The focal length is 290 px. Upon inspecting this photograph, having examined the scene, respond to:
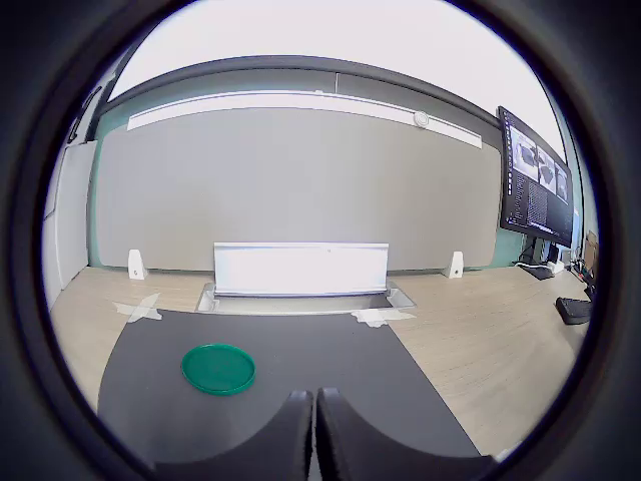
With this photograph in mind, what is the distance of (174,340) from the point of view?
0.956ft

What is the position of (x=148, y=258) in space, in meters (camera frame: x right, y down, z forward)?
(-0.347, 0.019, 0.453)

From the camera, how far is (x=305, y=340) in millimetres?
344

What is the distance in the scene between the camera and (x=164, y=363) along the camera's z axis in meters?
0.241

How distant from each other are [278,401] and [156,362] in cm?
15.3

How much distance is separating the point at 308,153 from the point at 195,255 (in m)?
0.273

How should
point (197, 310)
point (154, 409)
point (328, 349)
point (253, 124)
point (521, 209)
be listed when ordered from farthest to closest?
point (521, 209)
point (253, 124)
point (197, 310)
point (328, 349)
point (154, 409)

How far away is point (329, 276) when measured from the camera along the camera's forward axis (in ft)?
1.696

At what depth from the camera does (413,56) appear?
1.457ft

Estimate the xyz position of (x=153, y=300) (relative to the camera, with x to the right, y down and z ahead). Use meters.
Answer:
(-0.282, 0.086, 0.376)

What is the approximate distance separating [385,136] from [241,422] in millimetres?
500

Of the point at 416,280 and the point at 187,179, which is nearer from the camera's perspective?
the point at 187,179

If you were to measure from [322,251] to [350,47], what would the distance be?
44.0 cm

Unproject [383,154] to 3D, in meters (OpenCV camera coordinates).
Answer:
(0.110, -0.172, 0.489)

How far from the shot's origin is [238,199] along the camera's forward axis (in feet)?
1.519

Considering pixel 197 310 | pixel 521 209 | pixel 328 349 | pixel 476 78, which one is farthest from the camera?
pixel 521 209

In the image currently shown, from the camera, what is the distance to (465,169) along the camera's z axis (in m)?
0.533

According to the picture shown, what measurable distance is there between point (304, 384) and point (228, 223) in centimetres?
31.5

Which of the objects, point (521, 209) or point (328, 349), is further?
point (521, 209)

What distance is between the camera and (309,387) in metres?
0.257

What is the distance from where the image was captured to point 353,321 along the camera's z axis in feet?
1.303

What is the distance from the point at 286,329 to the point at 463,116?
59.1 centimetres

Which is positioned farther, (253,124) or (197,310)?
(253,124)
